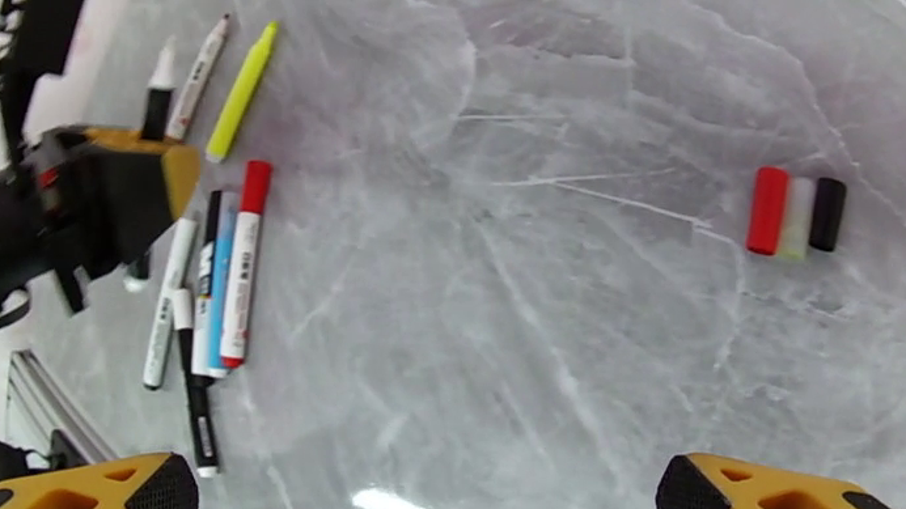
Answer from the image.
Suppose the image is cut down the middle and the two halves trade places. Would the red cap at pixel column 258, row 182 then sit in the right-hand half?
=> yes
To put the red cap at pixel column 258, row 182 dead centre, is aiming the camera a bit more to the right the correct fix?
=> no
